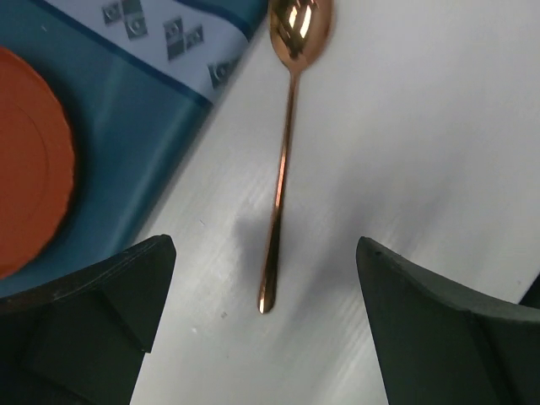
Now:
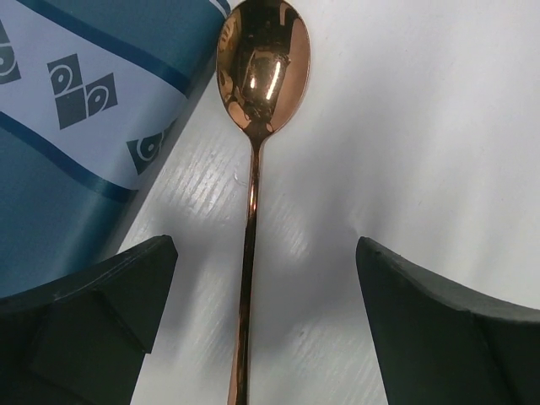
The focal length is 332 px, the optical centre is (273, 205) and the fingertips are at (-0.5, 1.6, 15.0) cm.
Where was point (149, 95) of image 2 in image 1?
[224, 36]
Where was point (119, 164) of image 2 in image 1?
[202, 80]
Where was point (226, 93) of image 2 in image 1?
[273, 26]
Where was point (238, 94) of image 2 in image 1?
[281, 29]
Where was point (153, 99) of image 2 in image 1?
[226, 38]
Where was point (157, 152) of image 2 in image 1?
[226, 79]
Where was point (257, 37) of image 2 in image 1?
out of view
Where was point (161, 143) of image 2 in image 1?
[229, 74]
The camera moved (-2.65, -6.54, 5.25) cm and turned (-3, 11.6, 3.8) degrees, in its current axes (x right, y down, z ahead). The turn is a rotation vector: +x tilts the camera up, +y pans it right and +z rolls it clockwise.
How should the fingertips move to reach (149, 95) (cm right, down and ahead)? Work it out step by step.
In image 1: (224, 36)
Lens distortion: small
With the camera's turn undone = (224, 36) rotated by (3, -11.6, -3.8) degrees = (137, 9)
Parallax in y = 9 - 95 = -86 px
Pixels from centre = 9 - 205 = -196 px
Depth = (focal length * move down - pixels from centre * move ahead) / parallax = (332 * (-6.54) - (-196) * 5.25) / (-86) = (-2171.28 - (-1029)) / (-86) = -1142.28 / (-86) = 13.3 cm
Right of the camera = (x - centre x) * depth / focal length = (149 - 273) * 13.3 / 332 = -5.0 cm
Down from the camera = (y - centre y) * depth / focal length = (95 - 205) * 13.3 / 332 = -4.4 cm
From the fingertips = (right, down, depth) - fingertips = (-5.0, -4.4, 13.3) - (-0.5, 1.6, 15.0) = (-4.5, -6.0, -1.7) cm
Between the fingers? no
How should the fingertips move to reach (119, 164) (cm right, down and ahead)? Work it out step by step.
In image 1: (202, 80)
Lens distortion: small
With the camera's turn undone = (202, 80) rotated by (3, -11.6, -3.8) degrees = (115, 58)
Parallax in y = 58 - 164 = -106 px
Pixels from centre = 58 - 205 = -147 px
Depth = (focal length * move down - pixels from centre * move ahead) / parallax = (332 * (-6.54) - (-147) * 5.25) / (-106) = (-2171.28 - (-771.75)) / (-106) = -1399.53 / (-106) = 13.2 cm
Right of the camera = (x - centre x) * depth / focal length = (119 - 273) * 13.2 / 332 = -6.1 cm
Down from the camera = (y - centre y) * depth / focal length = (164 - 205) * 13.2 / 332 = -1.6 cm
From the fingertips = (right, down, depth) - fingertips = (-6.1, -1.6, 13.2) - (-0.5, 1.6, 15.0) = (-5.6, -3.2, -1.8) cm
Between the fingers? no
